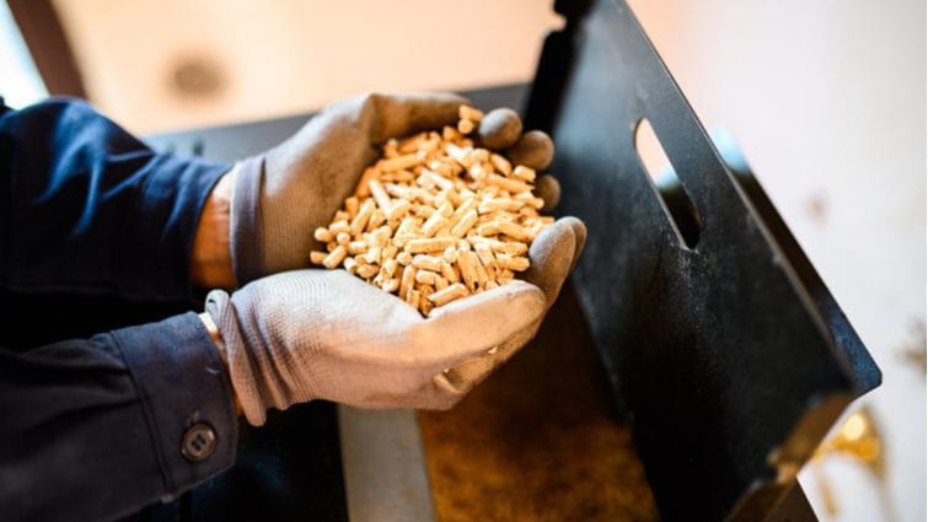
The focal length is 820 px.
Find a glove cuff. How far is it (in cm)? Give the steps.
Position in the image: (237, 356)
Endpoints: (215, 290), (259, 425)
Size in the image = sqrt((259 - 215)^2 + (425 - 290)^2) = 142 px
Real size: about 8.5 cm
Depth = focal length * real size / size in the image = 820 * 8.5 / 142 = 49.1 cm
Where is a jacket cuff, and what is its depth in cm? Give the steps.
Position in the image: (182, 398)
Endpoints: (160, 322), (204, 479)
Size in the image = sqrt((204 - 160)^2 + (479 - 322)^2) = 163 px
Real size: about 9.5 cm
Depth = focal length * real size / size in the image = 820 * 9.5 / 163 = 47.8 cm
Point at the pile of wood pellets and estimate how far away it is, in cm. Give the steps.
Position in the image: (435, 219)
Endpoints: (310, 256), (531, 192)
Size in the image = sqrt((531 - 310)^2 + (256 - 192)^2) = 230 px
Real size: about 15.6 cm
Depth = focal length * real size / size in the image = 820 * 15.6 / 230 = 55.6 cm
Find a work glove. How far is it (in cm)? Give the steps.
Position in the image: (380, 335)
Endpoints: (225, 358), (553, 299)
Size in the image = sqrt((553 - 225)^2 + (358 - 299)^2) = 333 px
Real size: about 19.9 cm
Depth = focal length * real size / size in the image = 820 * 19.9 / 333 = 49.0 cm
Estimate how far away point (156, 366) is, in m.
0.477
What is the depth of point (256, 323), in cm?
49.9
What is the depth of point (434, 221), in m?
0.547
